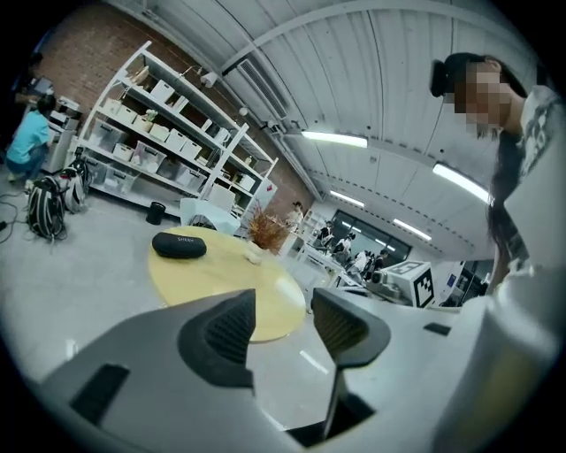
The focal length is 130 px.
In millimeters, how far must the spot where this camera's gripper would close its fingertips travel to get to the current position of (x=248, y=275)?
395

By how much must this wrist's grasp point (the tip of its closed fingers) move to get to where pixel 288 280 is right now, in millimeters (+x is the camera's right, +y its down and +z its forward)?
(14, 207, 476)

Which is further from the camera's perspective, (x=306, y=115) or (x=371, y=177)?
(x=371, y=177)

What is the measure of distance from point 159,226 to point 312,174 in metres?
4.267

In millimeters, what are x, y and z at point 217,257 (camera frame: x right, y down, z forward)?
(-242, 119, 453)

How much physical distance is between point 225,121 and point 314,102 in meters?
1.476

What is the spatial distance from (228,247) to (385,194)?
3807 mm

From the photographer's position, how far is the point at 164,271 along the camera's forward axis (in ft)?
0.798

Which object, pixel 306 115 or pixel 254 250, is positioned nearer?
pixel 254 250

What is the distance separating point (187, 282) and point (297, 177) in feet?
14.849

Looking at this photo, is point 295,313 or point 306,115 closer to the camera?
point 295,313

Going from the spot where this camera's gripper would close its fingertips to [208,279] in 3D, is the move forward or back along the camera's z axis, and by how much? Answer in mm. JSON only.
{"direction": "forward", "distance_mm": 211}

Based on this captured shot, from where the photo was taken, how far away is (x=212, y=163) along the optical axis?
214.6 centimetres

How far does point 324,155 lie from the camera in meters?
3.087

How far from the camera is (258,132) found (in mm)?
2669

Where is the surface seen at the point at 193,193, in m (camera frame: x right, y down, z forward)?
(-1.380, -0.478, 1.774)

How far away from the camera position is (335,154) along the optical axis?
2782mm

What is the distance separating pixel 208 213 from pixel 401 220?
4.361 metres

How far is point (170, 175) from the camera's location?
1.467 m

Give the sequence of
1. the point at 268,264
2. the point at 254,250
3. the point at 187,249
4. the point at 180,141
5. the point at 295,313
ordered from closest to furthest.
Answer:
the point at 187,249, the point at 295,313, the point at 254,250, the point at 268,264, the point at 180,141

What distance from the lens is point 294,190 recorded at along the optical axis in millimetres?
4565

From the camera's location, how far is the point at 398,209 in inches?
113.43

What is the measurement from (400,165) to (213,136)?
3.167 m

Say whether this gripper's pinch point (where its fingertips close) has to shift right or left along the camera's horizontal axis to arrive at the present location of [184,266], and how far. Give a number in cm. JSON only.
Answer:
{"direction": "left", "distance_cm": 27.7}

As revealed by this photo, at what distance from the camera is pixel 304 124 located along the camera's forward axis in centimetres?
233.0

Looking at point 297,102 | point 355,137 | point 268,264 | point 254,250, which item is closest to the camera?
point 254,250

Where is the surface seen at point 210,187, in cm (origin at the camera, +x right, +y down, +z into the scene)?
(-117.2, -59.6, 191.6)
